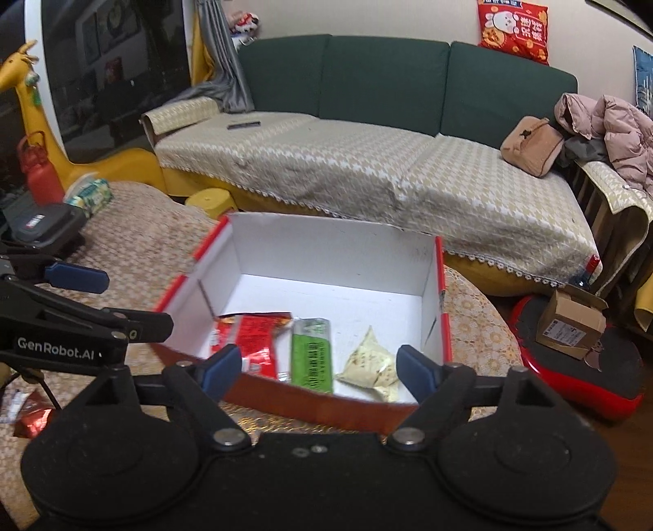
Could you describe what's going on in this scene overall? A black gripper with blue tips is positioned in front of an open box with a white interior that holds a few packets, on a table with a patterned covering. Behind it is a living room with a green-backed sofa draped in patterned covers, with a bag and a pink jacket at its right end. A yellow giraffe figure stands on the left, and a small brown carton sits on a red and black object on the right.
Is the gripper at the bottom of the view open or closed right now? The gripper is open, with its two blue-tipped jaws spread apart.
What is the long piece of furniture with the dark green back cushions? A sofa
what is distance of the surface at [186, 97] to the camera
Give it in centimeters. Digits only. 141.1
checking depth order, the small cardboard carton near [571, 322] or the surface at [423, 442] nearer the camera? surface at [423, 442]
